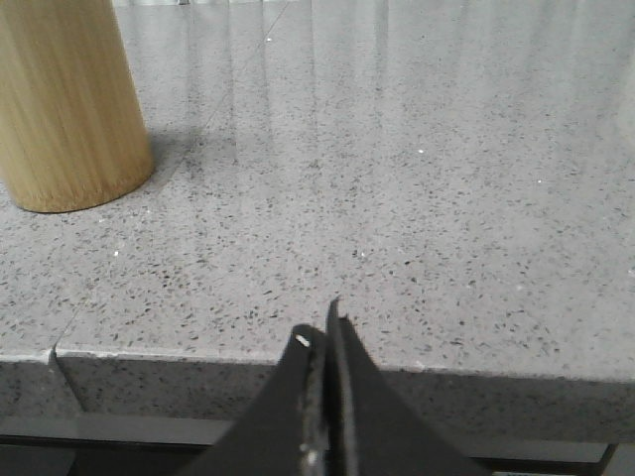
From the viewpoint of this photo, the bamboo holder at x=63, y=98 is 23.3 cm away.
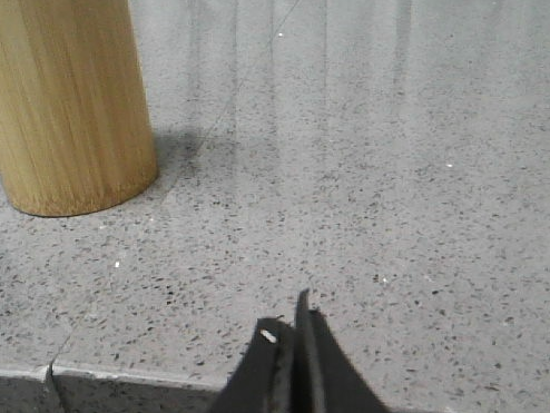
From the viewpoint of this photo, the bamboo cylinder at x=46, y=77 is 24.1 cm away.
